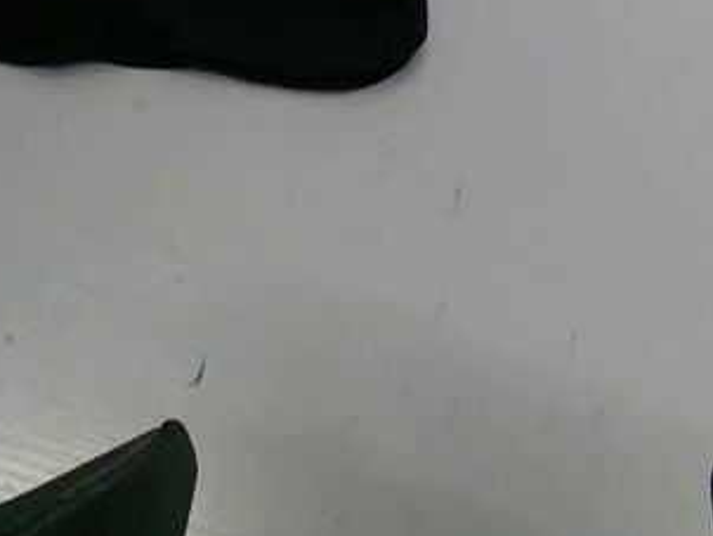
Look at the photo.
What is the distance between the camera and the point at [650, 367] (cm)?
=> Approx. 42.1 cm
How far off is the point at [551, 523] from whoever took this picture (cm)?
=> Approx. 38.1 cm
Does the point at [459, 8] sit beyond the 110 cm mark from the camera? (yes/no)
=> No
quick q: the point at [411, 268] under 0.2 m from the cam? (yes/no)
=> No
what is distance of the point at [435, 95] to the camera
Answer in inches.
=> Approx. 17.8 in
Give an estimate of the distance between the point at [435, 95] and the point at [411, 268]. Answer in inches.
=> Approx. 3.6 in
